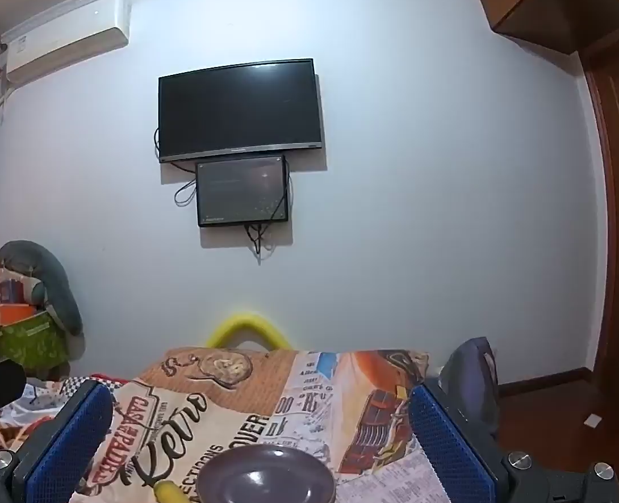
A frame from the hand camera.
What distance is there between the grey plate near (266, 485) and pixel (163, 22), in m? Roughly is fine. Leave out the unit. 2.0
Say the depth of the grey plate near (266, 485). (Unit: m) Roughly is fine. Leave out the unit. 0.4
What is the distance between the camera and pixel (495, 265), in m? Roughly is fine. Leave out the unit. 1.6
